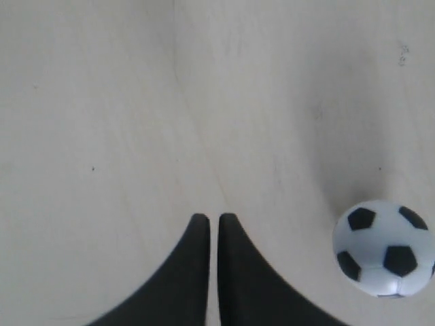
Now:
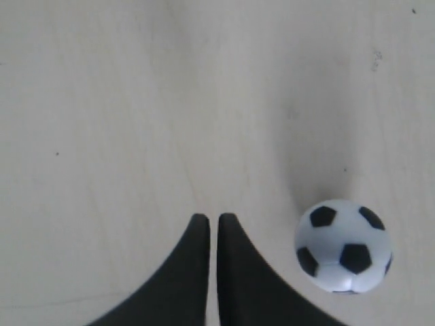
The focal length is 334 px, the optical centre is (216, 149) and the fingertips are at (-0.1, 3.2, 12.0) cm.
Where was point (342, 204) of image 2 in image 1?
[380, 205]
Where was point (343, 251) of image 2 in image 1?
[386, 254]
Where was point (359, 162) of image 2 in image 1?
[394, 160]
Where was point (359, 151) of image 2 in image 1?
[394, 149]
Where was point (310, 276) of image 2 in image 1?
[353, 281]
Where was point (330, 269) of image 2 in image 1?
[374, 272]
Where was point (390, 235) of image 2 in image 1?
[433, 235]
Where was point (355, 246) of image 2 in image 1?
[398, 248]
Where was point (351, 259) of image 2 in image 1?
[395, 262]
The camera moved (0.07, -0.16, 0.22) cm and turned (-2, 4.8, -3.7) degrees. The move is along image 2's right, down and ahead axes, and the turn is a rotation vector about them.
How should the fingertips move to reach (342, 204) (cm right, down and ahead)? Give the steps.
Same point in image 1: (380, 205)
Lens distortion: small
With the camera's turn undone = (380, 205) rotated by (2, -4.8, 3.7) degrees = (342, 200)
Parallax in y = 200 - 204 = -4 px, too small to triangulate
Depth ~ 12.3 cm
Right of the camera = (x - centre x) * depth / focal length = (342 - 216) * 12.3 / 334 = 4.6 cm
Down from the camera = (y - centre y) * depth / focal length = (204 - 149) * 12.3 / 334 = 2.0 cm
From the fingertips = (right, down, depth) - fingertips = (4.6, 2.0, 12.3) - (-0.1, 3.2, 12.0) = (4.7, -1.2, 0.3) cm
Between the fingers? maybe
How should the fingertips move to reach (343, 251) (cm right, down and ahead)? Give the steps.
Same point in image 1: (386, 254)
Lens distortion: small
With the camera's turn undone = (386, 254) rotated by (2, -4.8, 3.7) degrees = (344, 247)
Parallax in y = 247 - 251 = -4 px, too small to triangulate
Depth ~ 11.2 cm
Right of the camera = (x - centre x) * depth / focal length = (343 - 216) * 11.2 / 334 = 4.3 cm
Down from the camera = (y - centre y) * depth / focal length = (251 - 149) * 11.2 / 334 = 3.4 cm
From the fingertips = (right, down, depth) - fingertips = (4.3, 3.4, 11.2) - (-0.1, 3.2, 12.0) = (4.4, 0.2, -0.8) cm
Between the fingers? maybe
